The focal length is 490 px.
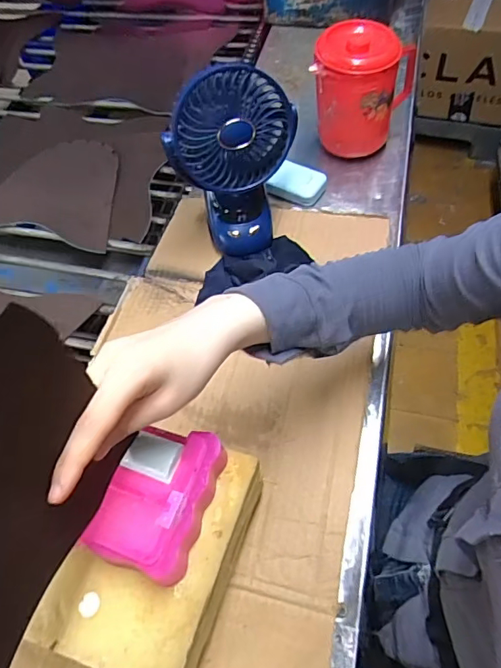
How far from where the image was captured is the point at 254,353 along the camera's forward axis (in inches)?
15.86

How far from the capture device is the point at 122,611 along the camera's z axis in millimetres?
367

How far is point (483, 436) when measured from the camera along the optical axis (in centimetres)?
120.2

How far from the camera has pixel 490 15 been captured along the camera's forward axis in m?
1.35

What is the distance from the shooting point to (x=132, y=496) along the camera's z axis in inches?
14.60

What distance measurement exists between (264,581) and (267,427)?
5.66 inches

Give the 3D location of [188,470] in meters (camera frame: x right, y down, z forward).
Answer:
(-0.047, 0.104, 0.380)

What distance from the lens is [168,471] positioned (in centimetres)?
38.1

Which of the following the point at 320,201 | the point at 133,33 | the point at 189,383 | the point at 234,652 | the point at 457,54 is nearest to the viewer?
the point at 189,383

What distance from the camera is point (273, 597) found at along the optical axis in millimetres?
450

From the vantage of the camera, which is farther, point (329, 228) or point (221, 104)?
point (329, 228)

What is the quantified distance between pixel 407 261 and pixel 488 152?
1446 millimetres

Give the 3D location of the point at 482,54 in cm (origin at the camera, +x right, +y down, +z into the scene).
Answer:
(68.1, -82.0, 139.0)

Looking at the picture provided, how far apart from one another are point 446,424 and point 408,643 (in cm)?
88.4

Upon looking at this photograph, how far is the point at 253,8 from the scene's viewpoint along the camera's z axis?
102.2 centimetres

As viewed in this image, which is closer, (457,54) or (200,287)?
(200,287)

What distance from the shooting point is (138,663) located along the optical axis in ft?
1.14

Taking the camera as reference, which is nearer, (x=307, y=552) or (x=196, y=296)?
(x=307, y=552)

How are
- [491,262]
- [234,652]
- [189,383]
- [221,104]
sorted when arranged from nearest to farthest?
[189,383] → [491,262] → [234,652] → [221,104]

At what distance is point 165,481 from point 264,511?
149mm

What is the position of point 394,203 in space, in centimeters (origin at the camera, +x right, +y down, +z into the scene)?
(20.0, -18.1, 67.0)

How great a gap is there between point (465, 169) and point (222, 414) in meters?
1.49

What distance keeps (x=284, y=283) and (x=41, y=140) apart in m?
0.73
